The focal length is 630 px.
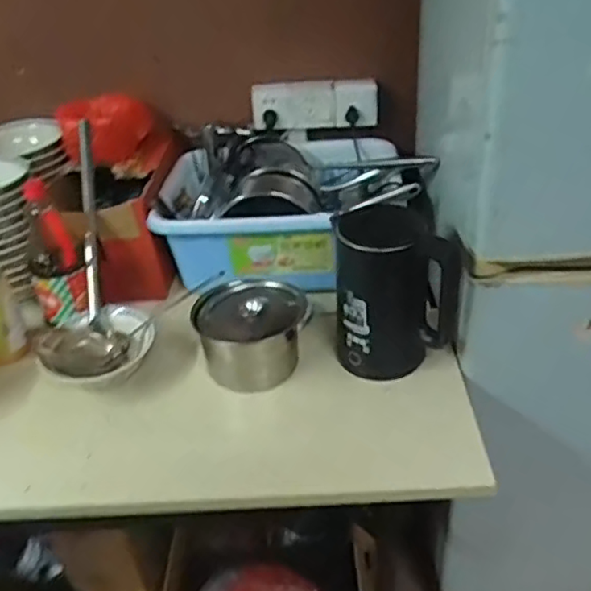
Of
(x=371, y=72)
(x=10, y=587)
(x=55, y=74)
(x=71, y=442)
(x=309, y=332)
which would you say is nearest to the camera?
(x=71, y=442)

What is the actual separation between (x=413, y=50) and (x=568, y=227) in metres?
0.421

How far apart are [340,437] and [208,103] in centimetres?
96.2

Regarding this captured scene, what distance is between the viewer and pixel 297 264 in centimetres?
118.1

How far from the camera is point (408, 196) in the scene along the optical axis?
1.125 metres

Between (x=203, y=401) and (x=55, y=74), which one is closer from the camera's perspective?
(x=203, y=401)

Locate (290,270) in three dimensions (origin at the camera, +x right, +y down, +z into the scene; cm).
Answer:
(-1.0, -4.6, 118.9)

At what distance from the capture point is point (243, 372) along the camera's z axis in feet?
3.287

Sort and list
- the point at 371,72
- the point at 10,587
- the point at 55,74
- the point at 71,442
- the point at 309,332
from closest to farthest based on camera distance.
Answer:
the point at 71,442 → the point at 309,332 → the point at 371,72 → the point at 10,587 → the point at 55,74

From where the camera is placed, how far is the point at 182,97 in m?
1.578

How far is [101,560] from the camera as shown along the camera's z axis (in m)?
1.308

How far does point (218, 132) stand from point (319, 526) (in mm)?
860

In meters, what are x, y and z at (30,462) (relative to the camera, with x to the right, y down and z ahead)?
(-0.393, 0.248, 0.938)

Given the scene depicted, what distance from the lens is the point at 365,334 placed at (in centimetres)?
98.3

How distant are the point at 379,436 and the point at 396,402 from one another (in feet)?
0.194

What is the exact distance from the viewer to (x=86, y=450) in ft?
3.142

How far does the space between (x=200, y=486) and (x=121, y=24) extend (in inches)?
43.15

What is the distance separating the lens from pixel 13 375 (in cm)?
117.2

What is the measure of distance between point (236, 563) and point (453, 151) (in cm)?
91.4

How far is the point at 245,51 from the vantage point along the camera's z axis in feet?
4.650

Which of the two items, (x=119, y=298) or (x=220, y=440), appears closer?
(x=220, y=440)

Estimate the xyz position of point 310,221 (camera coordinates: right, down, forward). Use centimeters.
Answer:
(2.6, -13.2, 111.8)

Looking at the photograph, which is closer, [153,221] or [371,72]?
[153,221]
